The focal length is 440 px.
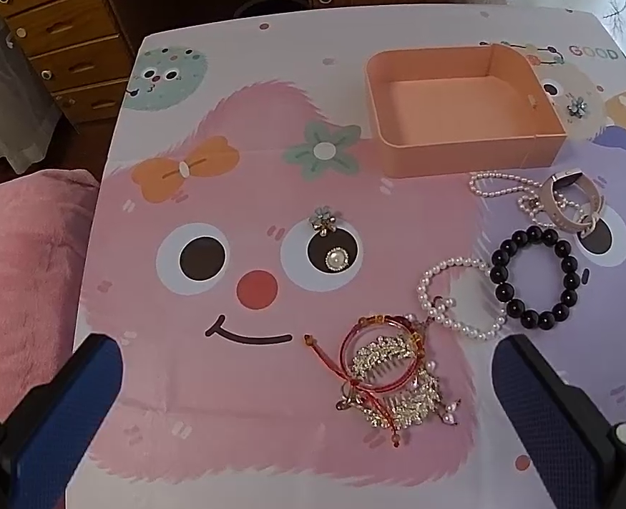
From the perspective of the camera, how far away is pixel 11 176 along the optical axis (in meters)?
1.216

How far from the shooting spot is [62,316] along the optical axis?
21.96 inches

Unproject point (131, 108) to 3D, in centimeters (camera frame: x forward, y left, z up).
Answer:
(46.5, 21.3, 16.8)

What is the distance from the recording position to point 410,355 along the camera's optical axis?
324mm

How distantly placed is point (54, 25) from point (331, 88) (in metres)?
0.937

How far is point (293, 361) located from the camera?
13.05 inches

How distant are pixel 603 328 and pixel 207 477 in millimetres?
341

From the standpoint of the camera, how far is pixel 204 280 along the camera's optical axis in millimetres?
367

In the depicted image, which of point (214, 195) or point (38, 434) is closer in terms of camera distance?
point (38, 434)

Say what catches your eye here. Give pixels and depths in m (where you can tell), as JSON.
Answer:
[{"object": "cartoon-print table", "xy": [234, 482], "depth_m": 0.295}, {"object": "black bead bracelet", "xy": [536, 278]}, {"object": "empty peach box", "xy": [461, 113], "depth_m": 0.416}, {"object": "watch", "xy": [565, 199], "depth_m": 0.361}, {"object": "pearl bracelet", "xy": [458, 299]}]

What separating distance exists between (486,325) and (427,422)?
89 millimetres

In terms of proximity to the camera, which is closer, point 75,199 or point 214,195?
point 214,195

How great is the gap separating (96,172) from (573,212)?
1.261m

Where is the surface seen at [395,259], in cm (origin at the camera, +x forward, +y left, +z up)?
(36.0, -6.8, -0.5)

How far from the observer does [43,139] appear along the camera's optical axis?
124.4 cm

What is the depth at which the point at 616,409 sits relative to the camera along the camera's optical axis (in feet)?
0.932

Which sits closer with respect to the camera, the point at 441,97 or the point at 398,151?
the point at 398,151

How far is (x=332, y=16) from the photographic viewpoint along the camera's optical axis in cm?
50.7
